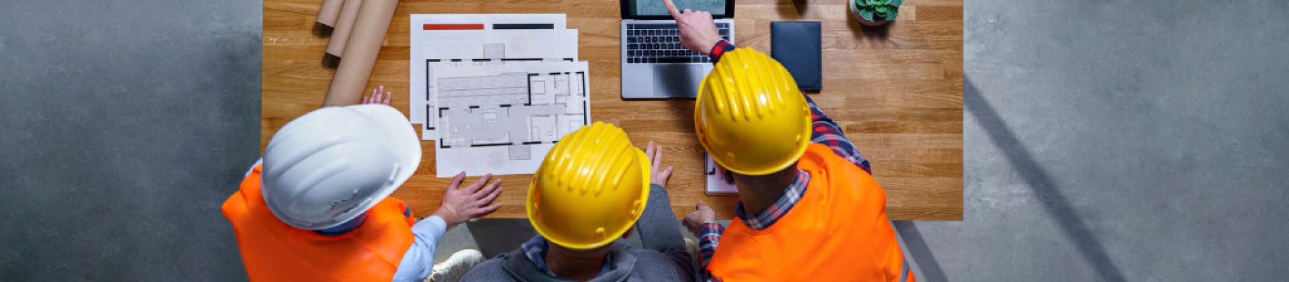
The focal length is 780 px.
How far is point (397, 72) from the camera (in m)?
1.93
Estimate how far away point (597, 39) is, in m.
1.94
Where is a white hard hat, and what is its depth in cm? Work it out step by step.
Position in the image: (337, 164)
Endpoints: (264, 196), (414, 131)
Span in pixels = sqrt((414 - 264)^2 + (196 - 131)^2) = 163 px
Physical span ≈ 29.3 cm
Depth = focal length * physical span / span in pixels = 780 * 29.3 / 163 = 140.2 cm
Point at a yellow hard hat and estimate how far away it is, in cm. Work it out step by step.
Position in the image: (589, 188)
Endpoints: (547, 238), (629, 141)
Span in pixels = sqrt((629 - 547)^2 + (238 - 141)^2) = 127 px
Physical span ≈ 23.5 cm
Depth = focal length * physical span / span in pixels = 780 * 23.5 / 127 = 144.3 cm
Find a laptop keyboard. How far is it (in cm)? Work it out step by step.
Position in the image: (662, 44)
Endpoints: (627, 44), (728, 39)
Span in pixels = sqrt((728 - 627)^2 + (44 - 39)^2) = 101 px
Physical span ≈ 25.1 cm
Depth = focal length * physical span / span in pixels = 780 * 25.1 / 101 = 193.8 cm
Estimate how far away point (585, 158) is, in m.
1.43
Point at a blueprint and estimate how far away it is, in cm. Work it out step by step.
Position in the image: (479, 47)
Endpoints: (410, 67), (564, 22)
Span in pixels = sqrt((564 - 410)^2 + (67 - 22)^2) = 160 px
Physical span ≈ 39.5 cm
Depth = focal length * physical span / span in pixels = 780 * 39.5 / 160 = 192.6 cm
